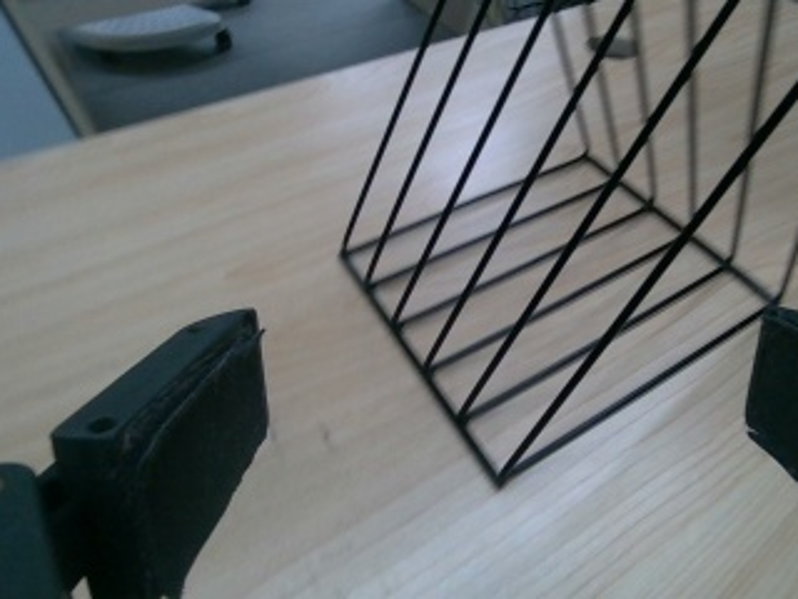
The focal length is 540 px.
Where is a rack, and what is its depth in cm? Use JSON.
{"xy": [562, 308], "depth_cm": 29.6}
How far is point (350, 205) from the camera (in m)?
0.346
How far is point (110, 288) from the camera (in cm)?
29.8
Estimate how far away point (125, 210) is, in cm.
33.9
